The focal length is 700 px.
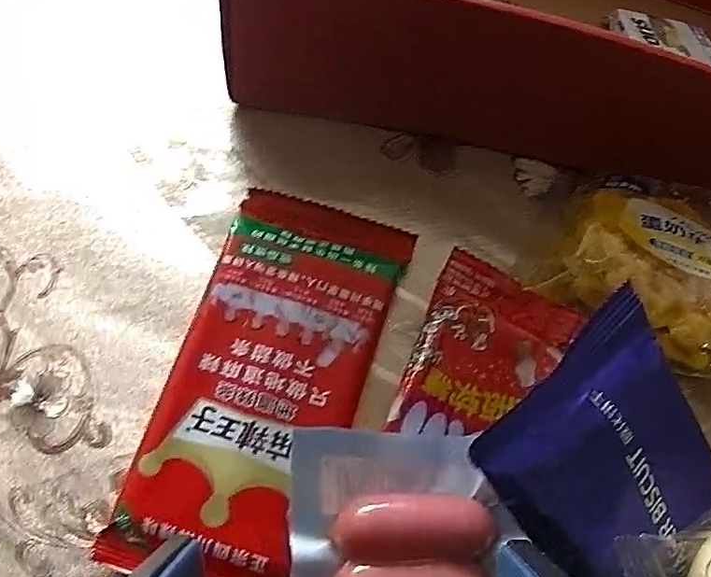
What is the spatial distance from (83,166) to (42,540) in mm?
137

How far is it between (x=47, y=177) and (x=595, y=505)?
0.707ft

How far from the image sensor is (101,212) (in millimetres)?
234

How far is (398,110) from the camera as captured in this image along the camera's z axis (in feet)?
0.839

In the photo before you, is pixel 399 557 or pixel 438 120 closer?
pixel 399 557

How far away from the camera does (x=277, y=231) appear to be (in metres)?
0.225

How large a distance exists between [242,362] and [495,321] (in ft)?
0.247

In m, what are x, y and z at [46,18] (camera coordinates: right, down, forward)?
(-0.146, -0.134, 0.293)

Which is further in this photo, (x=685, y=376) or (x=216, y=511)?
(x=685, y=376)

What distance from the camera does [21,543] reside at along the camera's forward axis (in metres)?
0.172

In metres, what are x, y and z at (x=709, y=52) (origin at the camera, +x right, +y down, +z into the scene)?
(0.173, -0.123, 0.300)

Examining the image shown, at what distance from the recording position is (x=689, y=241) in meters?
0.211

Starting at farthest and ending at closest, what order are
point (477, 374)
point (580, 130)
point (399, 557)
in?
point (580, 130) > point (477, 374) > point (399, 557)

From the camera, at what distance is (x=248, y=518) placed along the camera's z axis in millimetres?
175

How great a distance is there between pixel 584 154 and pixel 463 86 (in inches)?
2.21

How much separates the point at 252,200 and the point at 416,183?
0.062m

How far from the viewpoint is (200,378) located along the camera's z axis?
19.5 cm

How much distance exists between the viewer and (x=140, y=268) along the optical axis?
223 mm

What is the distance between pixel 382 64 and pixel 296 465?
142mm

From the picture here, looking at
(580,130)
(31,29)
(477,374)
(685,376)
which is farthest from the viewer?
(31,29)

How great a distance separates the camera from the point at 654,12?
34.2 centimetres

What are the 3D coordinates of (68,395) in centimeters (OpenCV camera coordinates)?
(-8.7, 3.1, 19.7)

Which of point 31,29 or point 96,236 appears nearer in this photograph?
point 96,236
